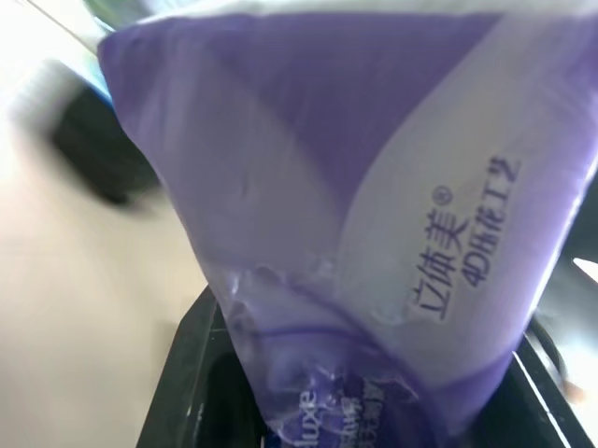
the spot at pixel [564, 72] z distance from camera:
2 inches
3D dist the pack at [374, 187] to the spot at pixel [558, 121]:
1 inch
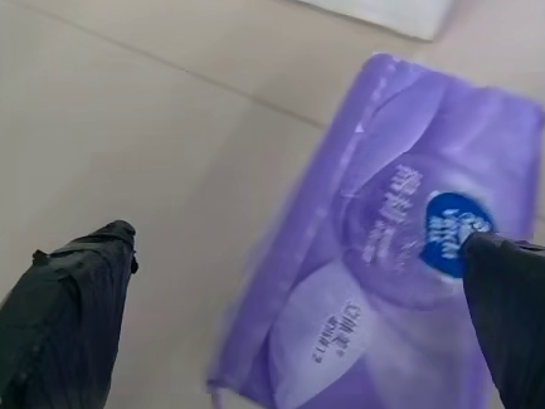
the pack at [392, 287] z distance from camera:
5 inches
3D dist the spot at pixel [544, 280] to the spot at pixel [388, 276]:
2 inches
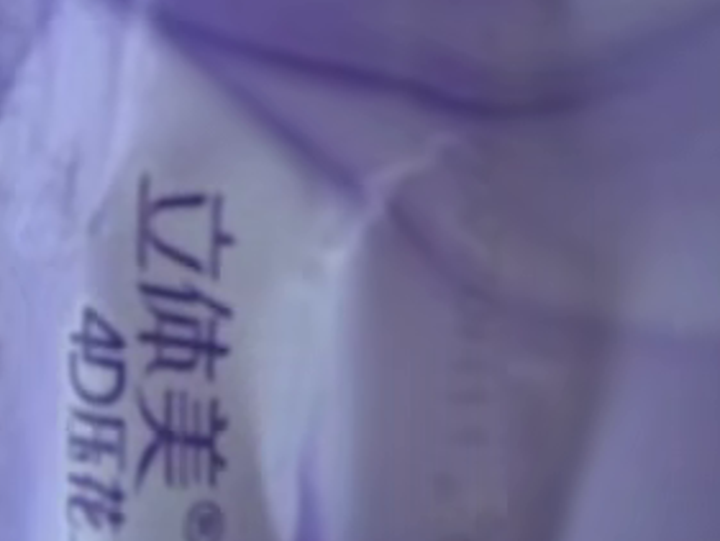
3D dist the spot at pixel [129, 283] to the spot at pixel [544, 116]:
1 inch
